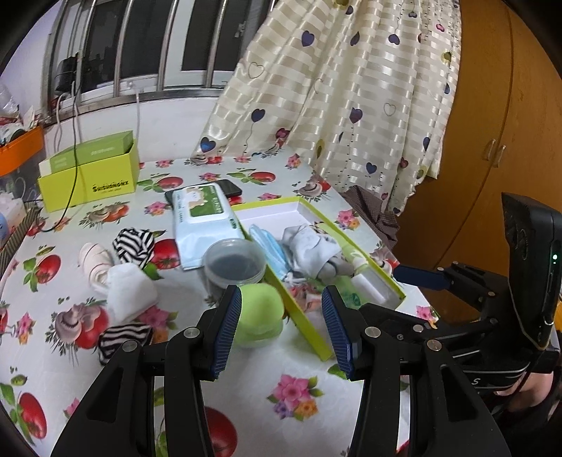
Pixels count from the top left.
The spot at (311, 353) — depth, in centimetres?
Maybe 22.0 centimetres.
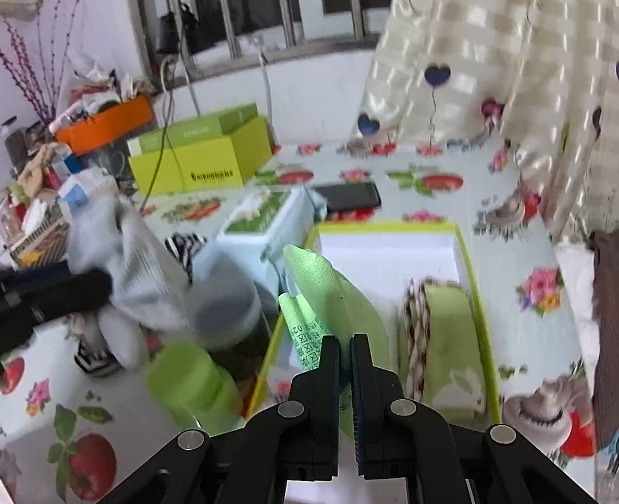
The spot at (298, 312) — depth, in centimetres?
Maybe 13.4 centimetres.
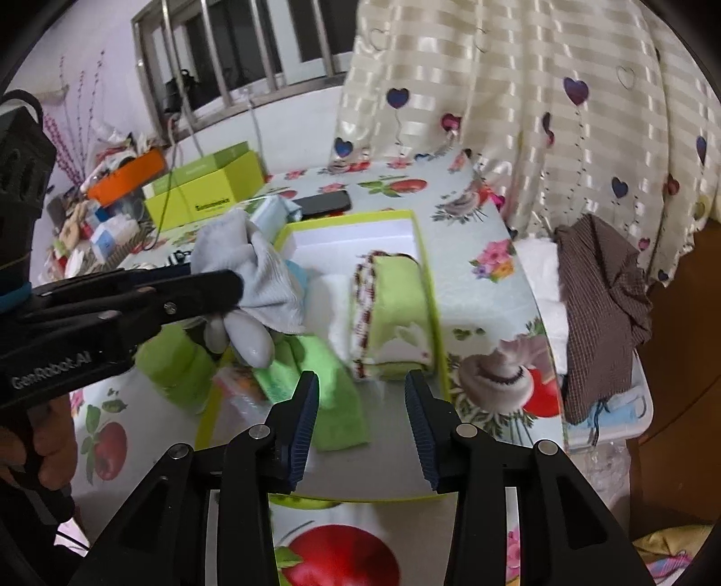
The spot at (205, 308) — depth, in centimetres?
Maybe 11.1 centimetres.
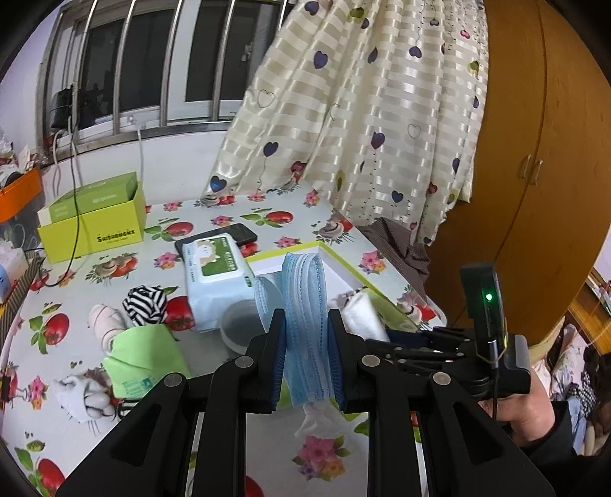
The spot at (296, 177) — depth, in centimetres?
Maybe 66.9 centimetres.
